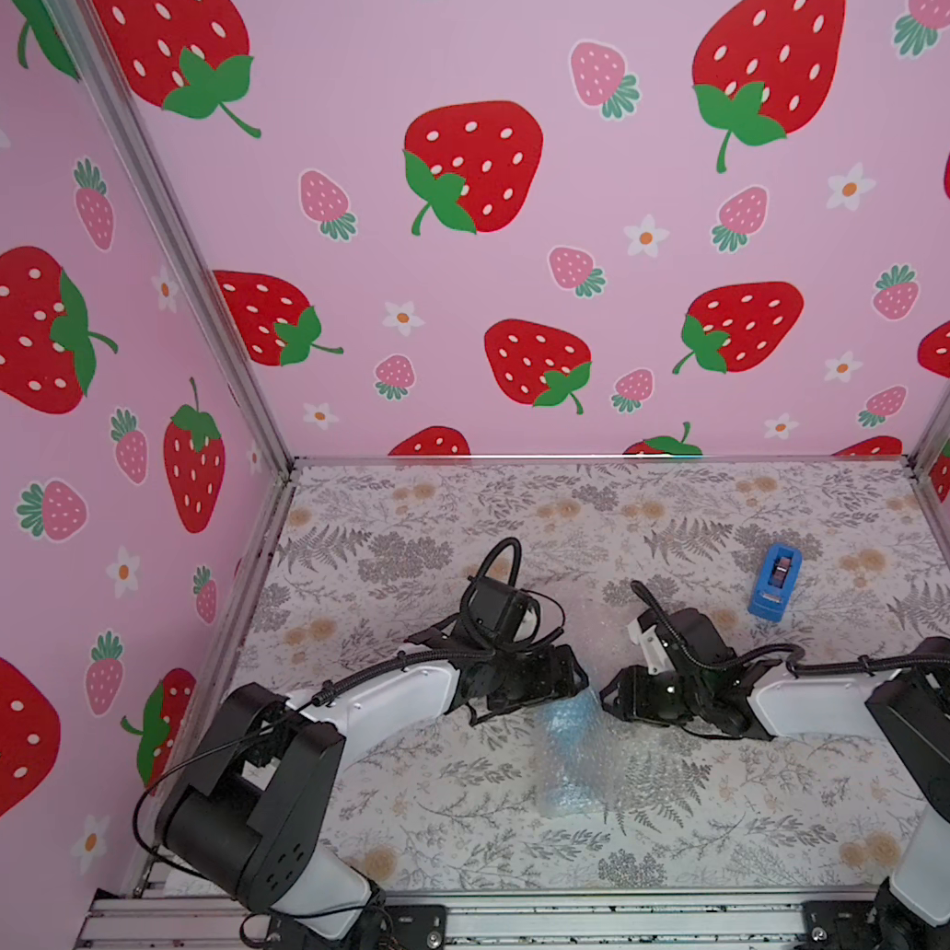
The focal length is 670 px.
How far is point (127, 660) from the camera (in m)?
0.83
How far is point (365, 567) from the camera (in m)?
1.09
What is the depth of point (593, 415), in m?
1.20
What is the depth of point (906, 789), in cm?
86.3
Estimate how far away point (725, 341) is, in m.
1.09
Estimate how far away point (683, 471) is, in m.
1.23
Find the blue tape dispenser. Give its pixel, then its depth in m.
(777, 581), 1.028 m
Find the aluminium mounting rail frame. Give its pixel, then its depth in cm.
(160, 946), 76.3 cm
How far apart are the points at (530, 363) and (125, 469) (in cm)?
60.2
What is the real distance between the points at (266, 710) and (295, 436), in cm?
85.9
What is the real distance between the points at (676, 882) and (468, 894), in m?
0.25
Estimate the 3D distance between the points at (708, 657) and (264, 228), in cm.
83.3
